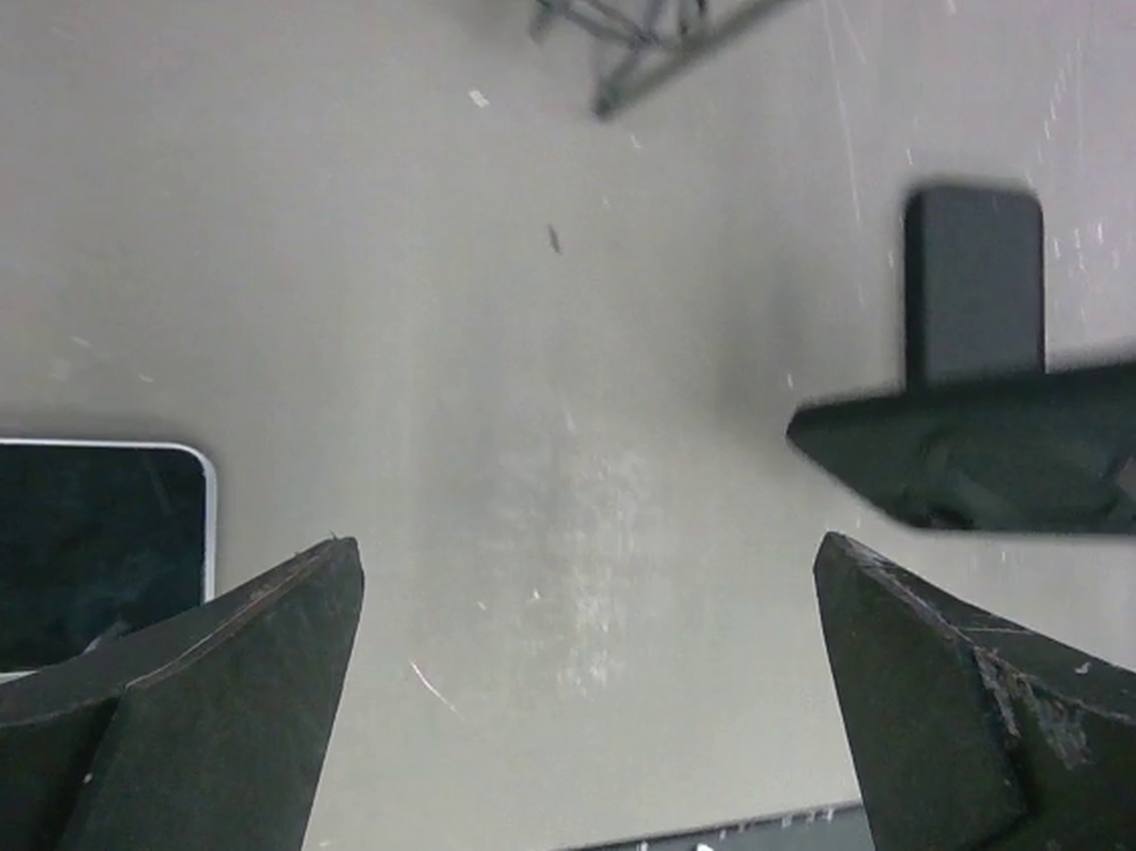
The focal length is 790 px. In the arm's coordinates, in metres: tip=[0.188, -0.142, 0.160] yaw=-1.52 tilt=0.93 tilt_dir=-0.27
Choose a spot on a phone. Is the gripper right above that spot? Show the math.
Phone: pixel (971, 237)
Going straight down, the gripper lands at: (430, 509)
Gap right in the image ≈ 0.245 m
Gap up in the image ≈ 0.119 m
Image right, in the arm's axes = (cos(yaw), sin(yaw)) = (cos(-1.52), sin(-1.52)) = (0.051, -0.999)
Image up, in the arm's axes = (-sin(yaw), cos(yaw)) = (0.999, 0.051)
Move = gap right * image right + gap up * image up = 0.245 * (0.051, -0.999) + 0.119 * (0.999, 0.051) = (0.131, -0.239) m
Goal = tip + move = (0.188, -0.142) + (0.131, -0.239) = (0.319, -0.381) m
Length of the move = sqrt(0.131^2 + (-0.239)^2) = 0.273 m
Lined up (within 0.02 m)? 0.273 >= 0.02, so no
